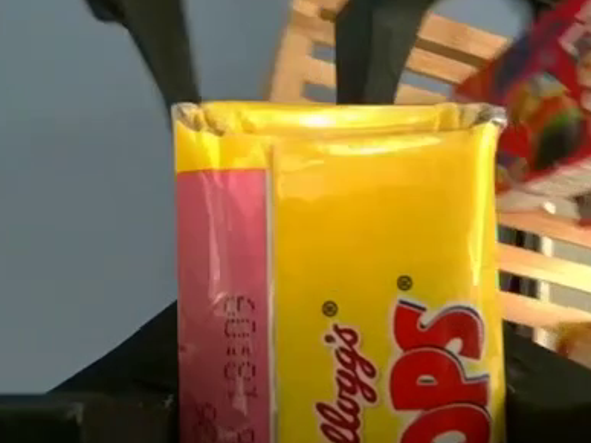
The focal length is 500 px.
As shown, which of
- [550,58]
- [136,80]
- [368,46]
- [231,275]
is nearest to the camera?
[231,275]

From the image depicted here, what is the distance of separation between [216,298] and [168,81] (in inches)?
3.77

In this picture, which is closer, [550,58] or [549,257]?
[550,58]

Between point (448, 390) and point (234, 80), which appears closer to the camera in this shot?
point (448, 390)

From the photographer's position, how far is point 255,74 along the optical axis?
460mm

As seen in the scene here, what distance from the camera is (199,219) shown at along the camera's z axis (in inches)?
2.38

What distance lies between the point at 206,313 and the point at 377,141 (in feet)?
0.10

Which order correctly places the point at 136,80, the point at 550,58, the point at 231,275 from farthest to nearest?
1. the point at 136,80
2. the point at 550,58
3. the point at 231,275

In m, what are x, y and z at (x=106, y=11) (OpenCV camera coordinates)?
(-0.058, -0.064, 0.146)

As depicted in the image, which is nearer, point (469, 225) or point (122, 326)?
point (469, 225)

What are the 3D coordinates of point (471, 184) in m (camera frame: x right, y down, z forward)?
(0.022, -0.005, 0.064)

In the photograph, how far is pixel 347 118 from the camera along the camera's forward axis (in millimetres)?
63

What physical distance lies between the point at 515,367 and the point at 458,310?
13mm

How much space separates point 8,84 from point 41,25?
0.06 meters

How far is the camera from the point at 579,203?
304mm

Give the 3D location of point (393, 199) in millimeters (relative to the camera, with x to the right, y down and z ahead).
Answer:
(12, -3, 62)

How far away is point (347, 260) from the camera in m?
0.06

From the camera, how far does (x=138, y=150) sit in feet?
1.37

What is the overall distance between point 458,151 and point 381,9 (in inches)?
3.63

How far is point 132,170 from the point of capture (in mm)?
414

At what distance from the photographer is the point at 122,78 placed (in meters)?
0.43

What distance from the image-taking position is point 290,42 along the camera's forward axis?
287 millimetres

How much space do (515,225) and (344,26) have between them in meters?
0.18
